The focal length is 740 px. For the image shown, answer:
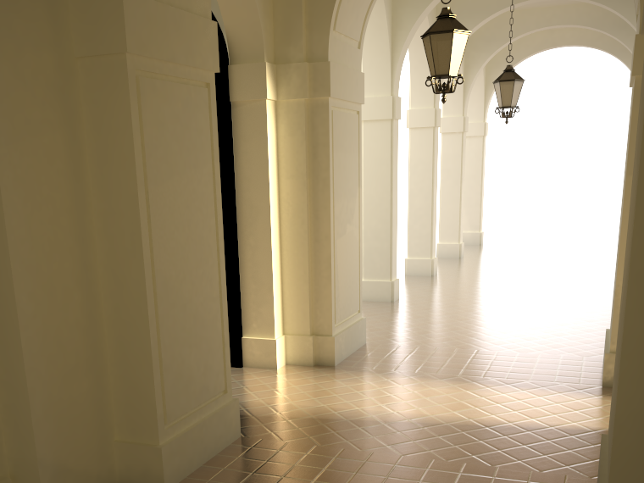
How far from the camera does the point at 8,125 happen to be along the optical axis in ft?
17.5

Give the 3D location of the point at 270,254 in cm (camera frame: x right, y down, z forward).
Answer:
(-69, 18, 1017)

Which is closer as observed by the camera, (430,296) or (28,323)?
(28,323)

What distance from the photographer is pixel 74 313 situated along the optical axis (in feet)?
19.3

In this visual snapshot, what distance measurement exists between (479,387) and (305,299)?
8.84 ft

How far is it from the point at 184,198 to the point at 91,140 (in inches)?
37.1

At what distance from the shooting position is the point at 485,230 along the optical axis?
1264 inches

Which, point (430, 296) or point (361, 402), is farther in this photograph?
point (430, 296)

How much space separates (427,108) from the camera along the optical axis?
18.8 meters

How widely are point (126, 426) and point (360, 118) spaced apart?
650 centimetres

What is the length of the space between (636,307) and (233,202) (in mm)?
6326

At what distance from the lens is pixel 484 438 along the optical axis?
7400mm

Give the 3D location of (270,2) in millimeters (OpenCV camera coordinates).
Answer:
(-659, -2949, 10105)

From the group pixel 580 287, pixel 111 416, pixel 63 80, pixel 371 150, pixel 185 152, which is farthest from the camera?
pixel 580 287

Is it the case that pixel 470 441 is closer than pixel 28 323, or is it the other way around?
pixel 28 323

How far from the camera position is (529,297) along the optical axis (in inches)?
613

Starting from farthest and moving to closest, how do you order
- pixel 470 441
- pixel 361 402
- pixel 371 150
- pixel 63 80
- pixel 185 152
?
pixel 371 150, pixel 361 402, pixel 470 441, pixel 185 152, pixel 63 80

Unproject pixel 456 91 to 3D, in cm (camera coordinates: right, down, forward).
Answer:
(376, -409, 2222)

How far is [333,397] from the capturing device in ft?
29.1

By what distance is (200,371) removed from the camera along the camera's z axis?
6.89 m

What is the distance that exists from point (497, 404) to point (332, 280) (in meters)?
2.98

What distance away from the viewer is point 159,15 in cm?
630

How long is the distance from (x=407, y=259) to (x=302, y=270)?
9.17 metres
